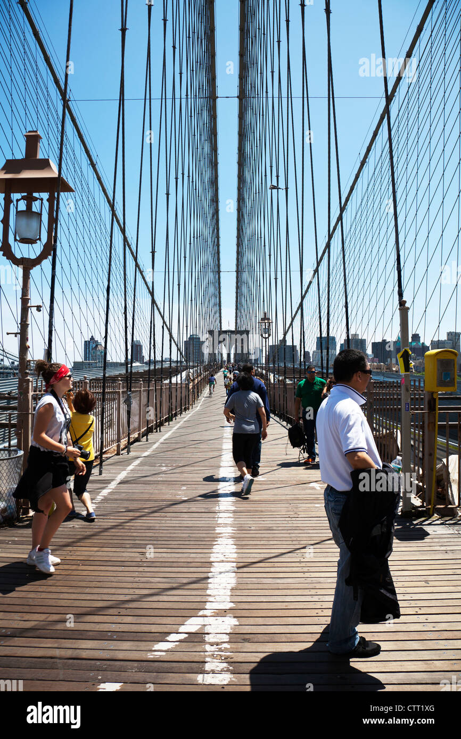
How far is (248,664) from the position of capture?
2158 millimetres

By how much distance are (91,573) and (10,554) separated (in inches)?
26.9

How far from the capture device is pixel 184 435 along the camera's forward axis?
11.1 meters

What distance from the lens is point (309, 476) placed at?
6.32 m

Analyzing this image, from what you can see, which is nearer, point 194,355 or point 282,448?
point 282,448

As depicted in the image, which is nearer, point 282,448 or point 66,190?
point 66,190

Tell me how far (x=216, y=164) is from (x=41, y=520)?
4824cm

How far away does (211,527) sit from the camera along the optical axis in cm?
421

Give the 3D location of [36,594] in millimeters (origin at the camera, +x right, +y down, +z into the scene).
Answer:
(-986, 1146, 2881)

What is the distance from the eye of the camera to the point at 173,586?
2.99 metres

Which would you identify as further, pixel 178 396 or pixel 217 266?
pixel 217 266

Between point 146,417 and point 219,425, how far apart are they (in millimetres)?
3047

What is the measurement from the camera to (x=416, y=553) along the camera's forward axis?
11.6 feet

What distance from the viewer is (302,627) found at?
2.50 meters

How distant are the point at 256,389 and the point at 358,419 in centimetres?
367

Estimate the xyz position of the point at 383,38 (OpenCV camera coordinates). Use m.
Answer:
(1.45, -3.15, 5.36)

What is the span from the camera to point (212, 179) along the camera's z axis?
150 feet

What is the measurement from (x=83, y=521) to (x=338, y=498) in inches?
108

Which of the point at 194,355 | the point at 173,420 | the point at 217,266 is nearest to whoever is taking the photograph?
the point at 173,420

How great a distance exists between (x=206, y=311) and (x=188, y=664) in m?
40.6

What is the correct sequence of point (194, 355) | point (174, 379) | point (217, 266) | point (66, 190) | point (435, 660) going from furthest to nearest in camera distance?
point (217, 266)
point (194, 355)
point (174, 379)
point (66, 190)
point (435, 660)

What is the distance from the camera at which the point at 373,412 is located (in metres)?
5.66

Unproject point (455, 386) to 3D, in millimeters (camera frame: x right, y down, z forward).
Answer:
(1687, 125, 4230)
